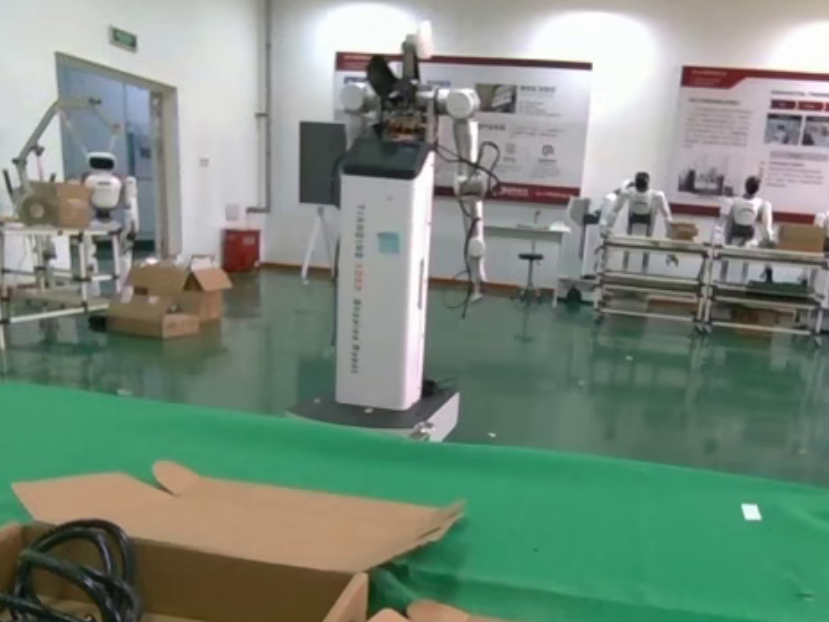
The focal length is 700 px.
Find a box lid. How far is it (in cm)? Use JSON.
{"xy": [317, 529], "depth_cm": 59.1}
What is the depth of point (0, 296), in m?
4.266
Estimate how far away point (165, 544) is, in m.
0.457
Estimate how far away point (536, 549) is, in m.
0.595
